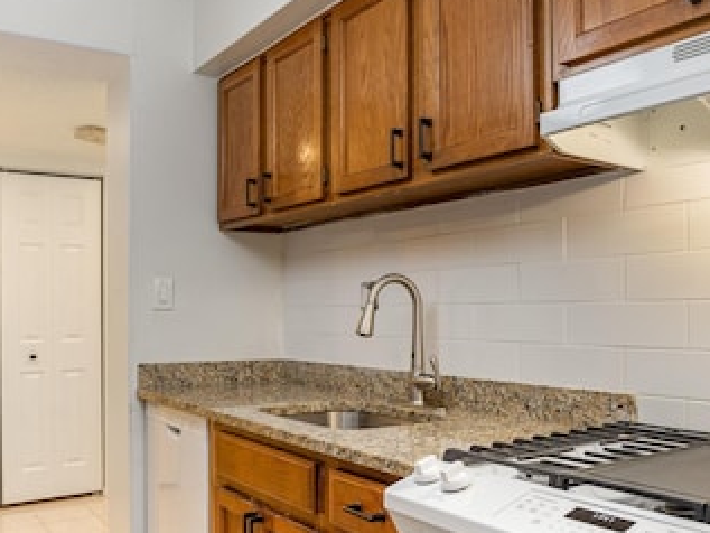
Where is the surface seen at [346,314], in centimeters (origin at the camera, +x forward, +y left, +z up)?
(262, 4, -18)

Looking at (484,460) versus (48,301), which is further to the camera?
(48,301)

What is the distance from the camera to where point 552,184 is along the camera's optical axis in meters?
1.87

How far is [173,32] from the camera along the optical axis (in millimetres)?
2837

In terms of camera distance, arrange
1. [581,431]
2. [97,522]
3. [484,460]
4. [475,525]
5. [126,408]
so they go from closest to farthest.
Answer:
[475,525] → [484,460] → [581,431] → [126,408] → [97,522]

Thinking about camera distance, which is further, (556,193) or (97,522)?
(97,522)

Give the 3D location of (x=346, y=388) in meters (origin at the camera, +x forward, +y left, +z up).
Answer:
(2.57, 0.03, -0.45)

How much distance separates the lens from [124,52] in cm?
271

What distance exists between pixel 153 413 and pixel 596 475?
6.14 ft

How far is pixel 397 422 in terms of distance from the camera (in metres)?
2.16

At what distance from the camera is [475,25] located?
1.71 meters

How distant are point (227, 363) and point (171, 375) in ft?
0.78

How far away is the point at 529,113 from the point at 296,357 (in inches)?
64.5

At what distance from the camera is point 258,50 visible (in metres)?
2.67

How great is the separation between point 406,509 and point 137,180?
6.46 feet

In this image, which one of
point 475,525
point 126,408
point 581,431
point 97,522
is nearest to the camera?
point 475,525

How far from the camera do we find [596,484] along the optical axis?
106cm

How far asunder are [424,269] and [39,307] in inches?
118

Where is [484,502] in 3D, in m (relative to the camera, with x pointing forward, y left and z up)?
(1.06, -0.20, -0.36)

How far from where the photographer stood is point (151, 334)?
2683 millimetres

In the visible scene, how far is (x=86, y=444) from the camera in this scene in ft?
14.5

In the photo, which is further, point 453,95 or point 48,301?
point 48,301

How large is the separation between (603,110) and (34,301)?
3933 mm
